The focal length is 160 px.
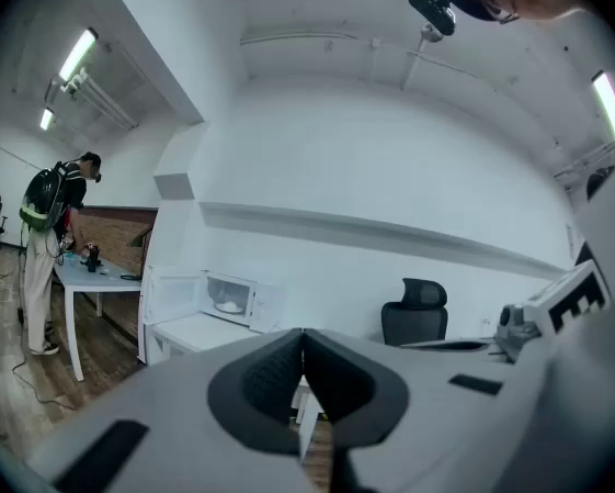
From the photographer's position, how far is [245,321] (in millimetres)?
786

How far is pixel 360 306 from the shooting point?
3.410ft

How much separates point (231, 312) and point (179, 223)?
0.770 m

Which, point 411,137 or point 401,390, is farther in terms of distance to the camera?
point 411,137

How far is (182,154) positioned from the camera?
95.3cm

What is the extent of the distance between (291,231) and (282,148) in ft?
1.976

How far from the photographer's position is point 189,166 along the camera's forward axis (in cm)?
92.4

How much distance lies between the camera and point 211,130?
1015mm

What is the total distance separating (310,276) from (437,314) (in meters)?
0.852

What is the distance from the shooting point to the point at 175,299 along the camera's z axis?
635 mm

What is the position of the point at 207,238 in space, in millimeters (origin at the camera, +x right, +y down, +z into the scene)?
(-783, -61, 1183)

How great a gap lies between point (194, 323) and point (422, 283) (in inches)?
49.00

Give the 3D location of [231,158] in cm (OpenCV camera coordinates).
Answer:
(-57.2, -66.7, 110.6)

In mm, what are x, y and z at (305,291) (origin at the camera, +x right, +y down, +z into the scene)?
(-15, 300, 1078)

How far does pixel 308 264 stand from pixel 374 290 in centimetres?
48.0

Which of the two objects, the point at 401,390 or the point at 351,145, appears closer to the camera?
the point at 401,390

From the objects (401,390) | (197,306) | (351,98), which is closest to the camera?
(401,390)

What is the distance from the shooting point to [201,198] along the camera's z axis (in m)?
1.070

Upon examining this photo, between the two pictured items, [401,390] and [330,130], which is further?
[330,130]

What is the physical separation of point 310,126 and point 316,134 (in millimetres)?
97

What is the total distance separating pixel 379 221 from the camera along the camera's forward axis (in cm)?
95.9

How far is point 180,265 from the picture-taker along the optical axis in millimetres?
980

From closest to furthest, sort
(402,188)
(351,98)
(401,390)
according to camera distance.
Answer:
(401,390) → (402,188) → (351,98)
